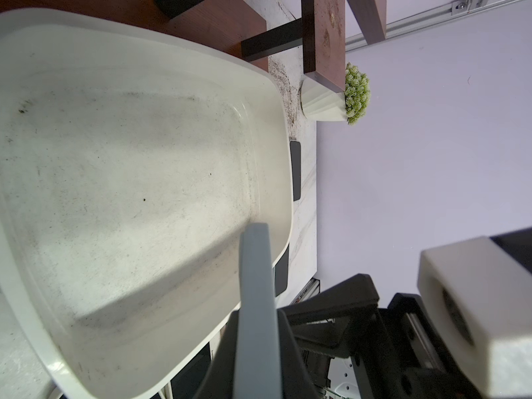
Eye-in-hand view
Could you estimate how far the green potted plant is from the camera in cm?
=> 58.8 cm
